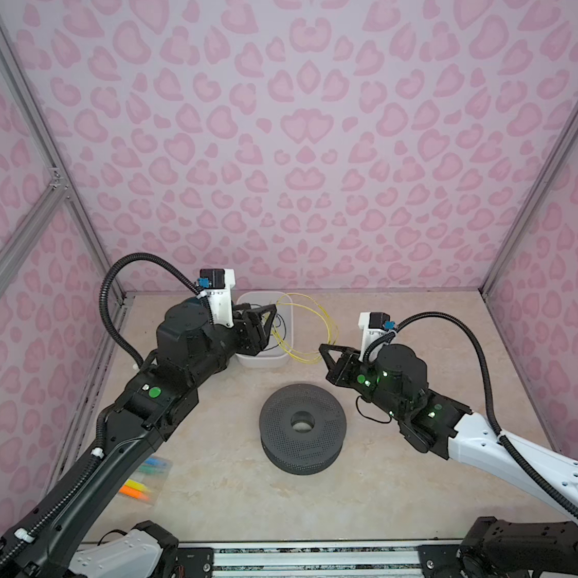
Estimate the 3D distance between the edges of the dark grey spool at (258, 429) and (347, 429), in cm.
20.1
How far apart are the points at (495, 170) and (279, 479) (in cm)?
91.6
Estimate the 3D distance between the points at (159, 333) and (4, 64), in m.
0.700
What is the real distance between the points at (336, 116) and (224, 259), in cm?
50.4
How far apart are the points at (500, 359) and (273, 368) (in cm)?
62.7
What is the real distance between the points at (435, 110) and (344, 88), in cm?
21.5
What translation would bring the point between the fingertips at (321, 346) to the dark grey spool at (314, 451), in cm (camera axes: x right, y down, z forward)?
-0.7, 23.0, 7.7
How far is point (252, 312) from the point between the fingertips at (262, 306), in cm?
9.1
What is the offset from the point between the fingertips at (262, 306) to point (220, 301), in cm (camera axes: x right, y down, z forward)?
-6.0, -0.4, -9.1
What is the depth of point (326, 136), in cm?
90.5
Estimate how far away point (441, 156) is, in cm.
94.1
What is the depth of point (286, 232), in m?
1.101
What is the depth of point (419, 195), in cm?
102.1
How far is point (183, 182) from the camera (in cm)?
98.3
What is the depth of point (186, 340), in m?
0.492
